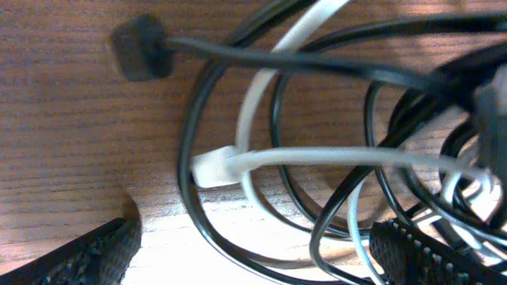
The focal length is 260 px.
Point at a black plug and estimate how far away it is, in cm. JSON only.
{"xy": [136, 39], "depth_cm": 8.0}
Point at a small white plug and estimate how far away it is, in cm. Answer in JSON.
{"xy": [211, 174], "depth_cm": 9.4}
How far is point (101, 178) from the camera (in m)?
0.090
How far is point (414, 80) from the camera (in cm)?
7.3
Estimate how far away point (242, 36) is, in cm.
8.5
